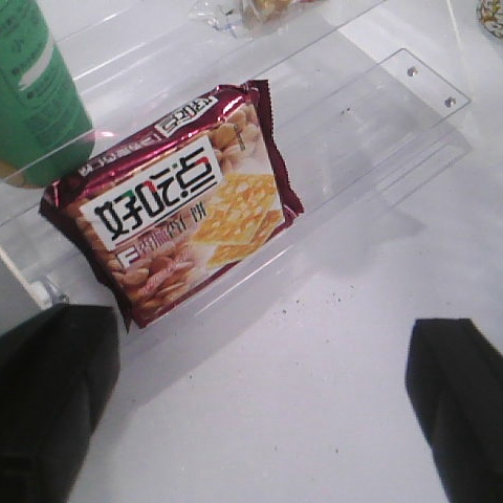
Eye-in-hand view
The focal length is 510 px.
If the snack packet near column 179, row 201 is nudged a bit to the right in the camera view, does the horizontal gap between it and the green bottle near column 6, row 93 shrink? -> no
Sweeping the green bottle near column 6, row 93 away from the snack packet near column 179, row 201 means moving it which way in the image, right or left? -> left
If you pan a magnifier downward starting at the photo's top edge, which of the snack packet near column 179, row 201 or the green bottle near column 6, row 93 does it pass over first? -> the green bottle
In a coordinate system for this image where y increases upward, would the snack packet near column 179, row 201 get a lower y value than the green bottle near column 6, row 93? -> yes
